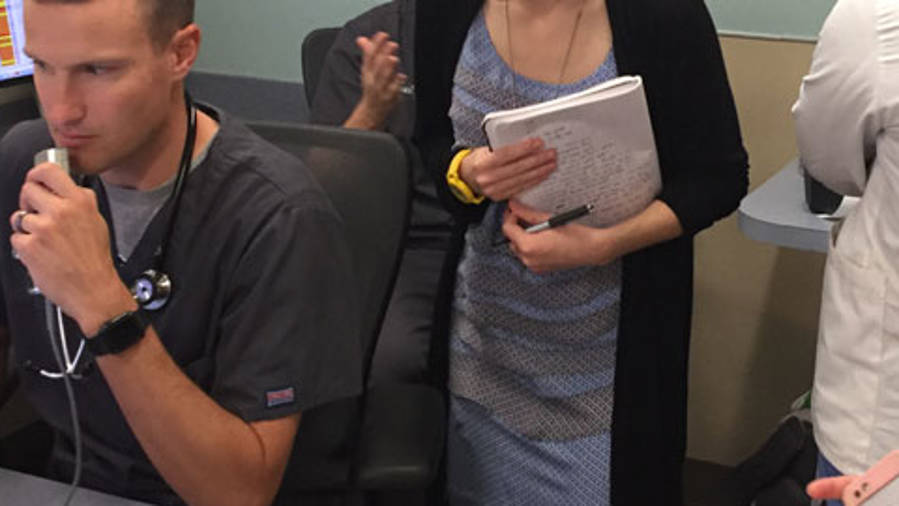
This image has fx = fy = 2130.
| the dictation microphone located at 40,162 width (centimeters) | 4 |
| length (the dictation microphone located at 40,162) (centimeters) | 15 |
| the stethoscope located at 148,280 camera distance (centimeters) | 227 |
| the dictation microphone located at 40,162 distance from viewpoint (centimeters) | 214 |
